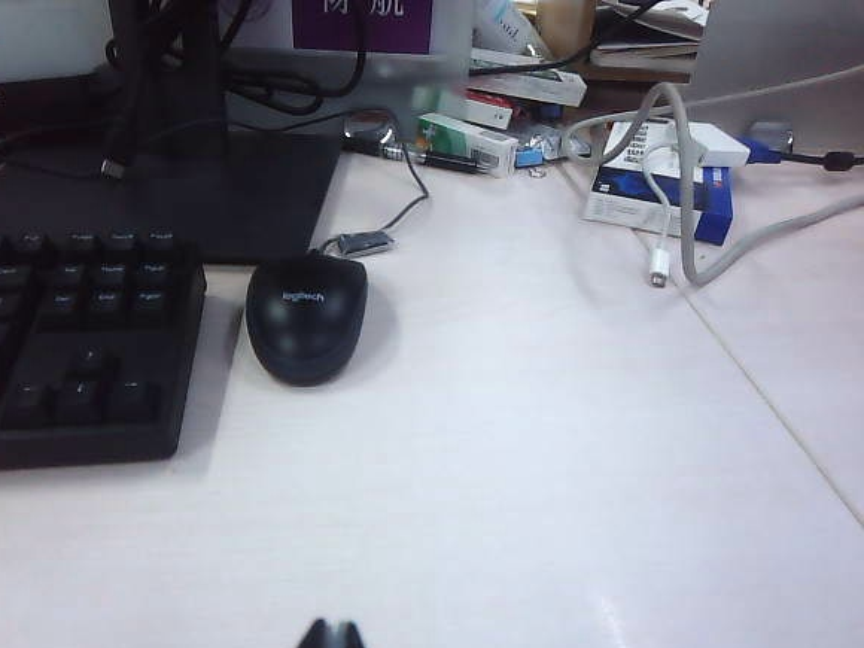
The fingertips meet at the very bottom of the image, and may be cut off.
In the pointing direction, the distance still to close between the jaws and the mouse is 9.3 inches.
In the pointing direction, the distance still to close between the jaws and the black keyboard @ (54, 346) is 7.8 inches.
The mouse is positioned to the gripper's left.
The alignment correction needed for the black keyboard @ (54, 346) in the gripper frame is 5.7 inches to the left and 2.4 inches down.
